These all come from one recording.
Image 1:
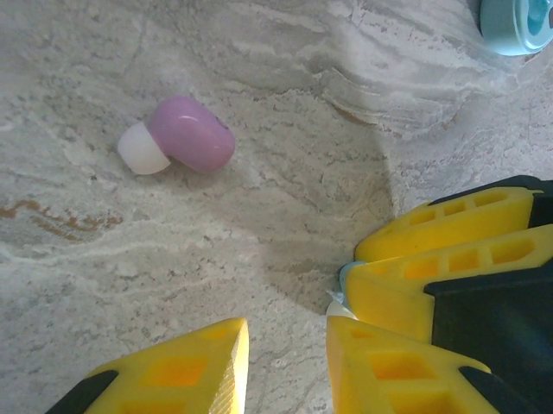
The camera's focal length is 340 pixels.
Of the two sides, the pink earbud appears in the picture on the left.
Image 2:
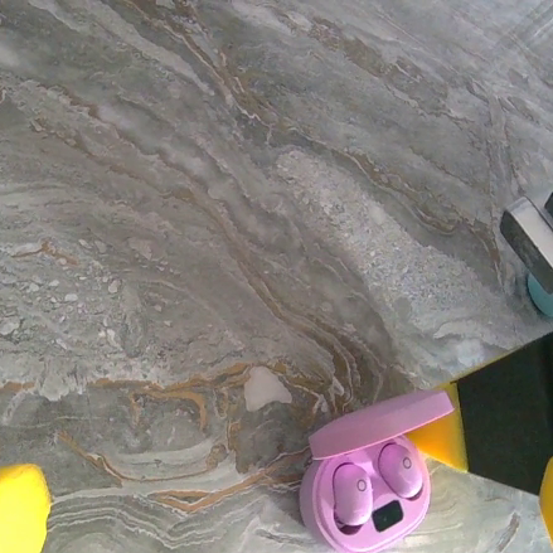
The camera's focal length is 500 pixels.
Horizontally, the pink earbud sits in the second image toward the right.
